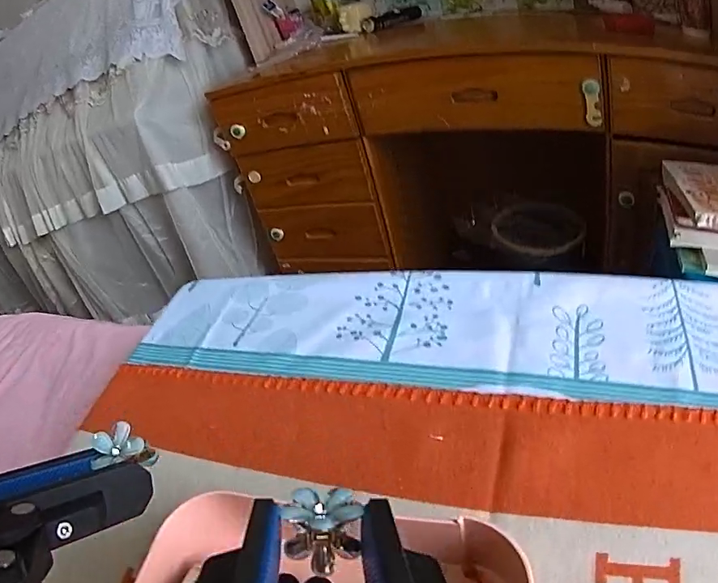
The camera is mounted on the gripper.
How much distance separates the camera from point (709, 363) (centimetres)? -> 26.1 centimetres
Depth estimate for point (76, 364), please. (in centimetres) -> 65.4 centimetres
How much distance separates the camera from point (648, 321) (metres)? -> 0.302 metres
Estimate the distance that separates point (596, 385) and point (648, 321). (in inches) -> 2.9 inches
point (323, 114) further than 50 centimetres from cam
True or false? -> true
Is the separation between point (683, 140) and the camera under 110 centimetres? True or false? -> true
